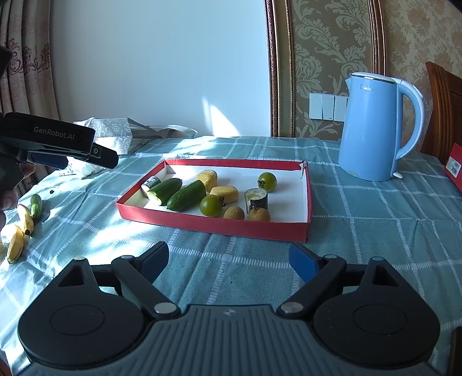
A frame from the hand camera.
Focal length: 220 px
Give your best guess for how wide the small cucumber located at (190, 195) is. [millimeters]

35

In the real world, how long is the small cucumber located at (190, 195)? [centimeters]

7.3

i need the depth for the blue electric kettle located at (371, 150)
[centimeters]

38.5

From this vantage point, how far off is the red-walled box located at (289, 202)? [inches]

14.1

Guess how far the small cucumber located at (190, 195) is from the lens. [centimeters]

35.4

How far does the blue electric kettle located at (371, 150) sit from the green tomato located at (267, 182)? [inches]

9.8

